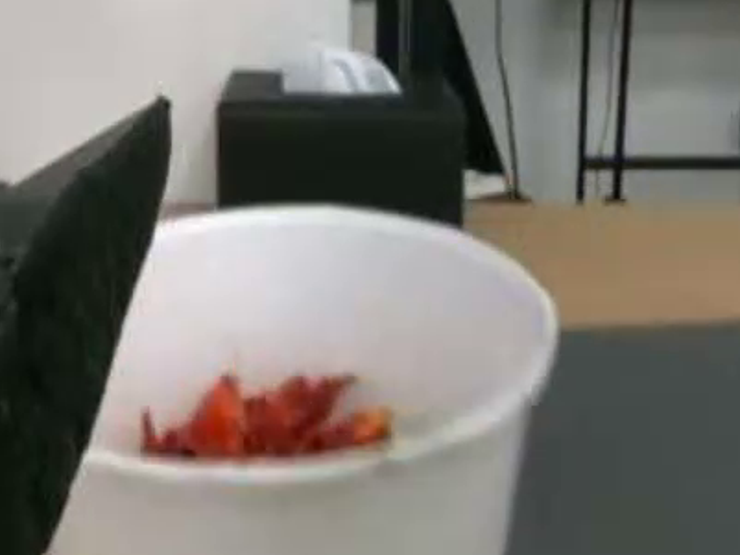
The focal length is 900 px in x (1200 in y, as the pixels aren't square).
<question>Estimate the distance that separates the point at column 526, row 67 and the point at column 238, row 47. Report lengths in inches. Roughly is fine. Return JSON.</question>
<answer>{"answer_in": 91}</answer>
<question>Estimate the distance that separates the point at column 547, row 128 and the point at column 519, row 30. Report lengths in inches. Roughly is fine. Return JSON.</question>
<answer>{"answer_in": 11}</answer>
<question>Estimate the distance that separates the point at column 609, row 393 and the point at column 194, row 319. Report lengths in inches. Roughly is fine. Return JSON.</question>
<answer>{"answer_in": 10}</answer>
